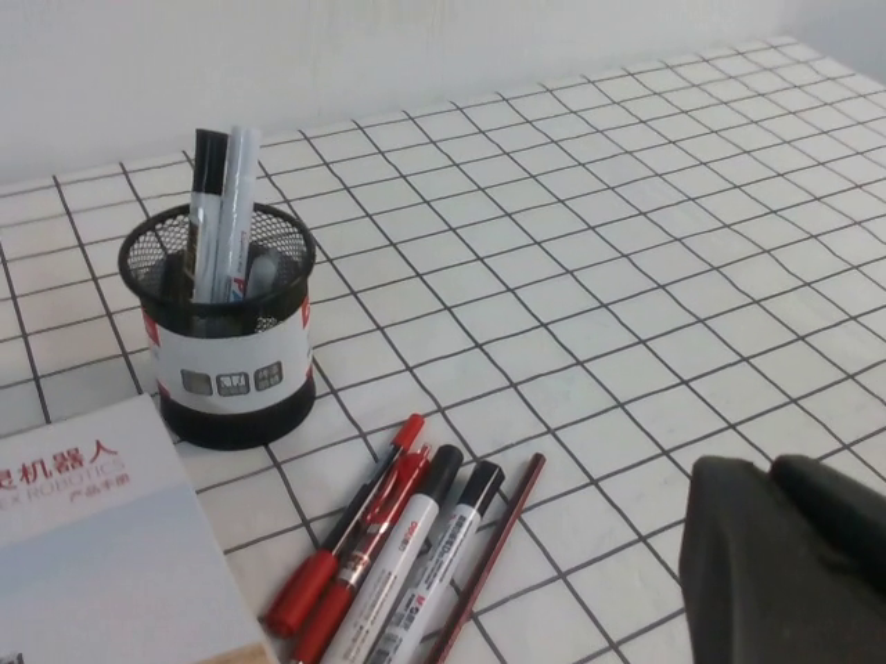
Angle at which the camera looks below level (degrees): 41
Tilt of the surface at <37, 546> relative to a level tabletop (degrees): 2
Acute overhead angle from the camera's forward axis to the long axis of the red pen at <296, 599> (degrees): 22
